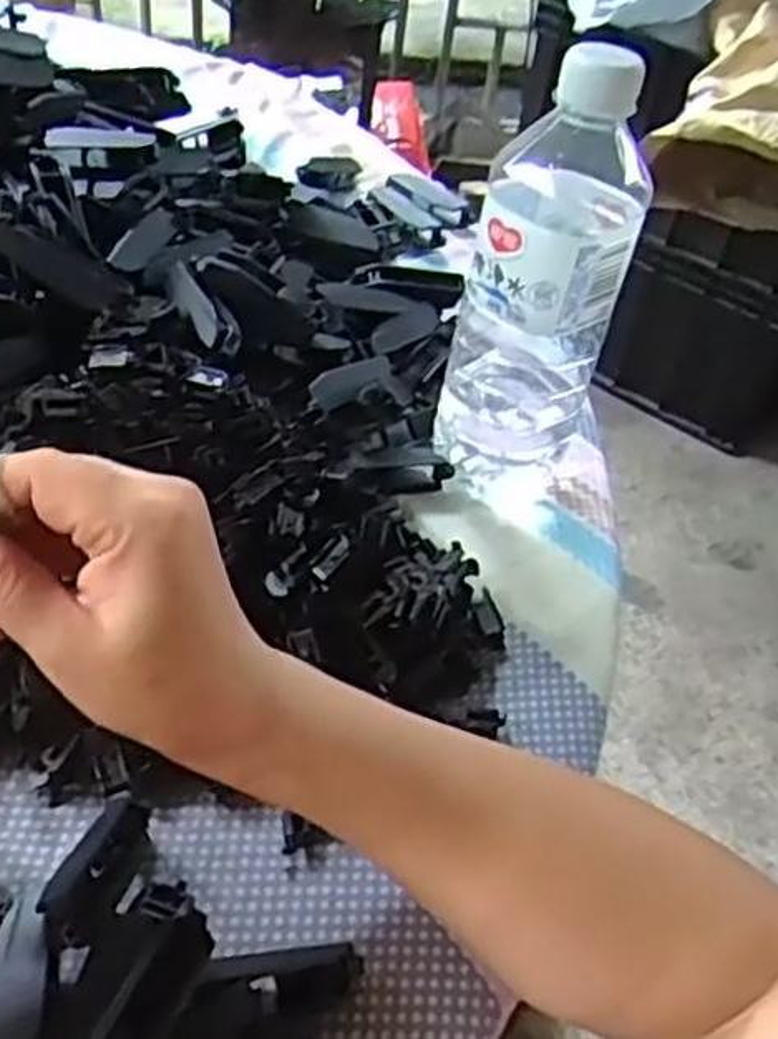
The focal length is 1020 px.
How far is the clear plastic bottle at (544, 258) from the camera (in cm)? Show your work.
Endpoints: (600, 43), (492, 474)
Physical size ≈ 20.2 cm
Apparent size = √((600 - 492)² + (474 - 43)²) = 444 px
Distance = focal length × physical size / apparent size = 1020 × 20.2 / 444 = 46.4 cm
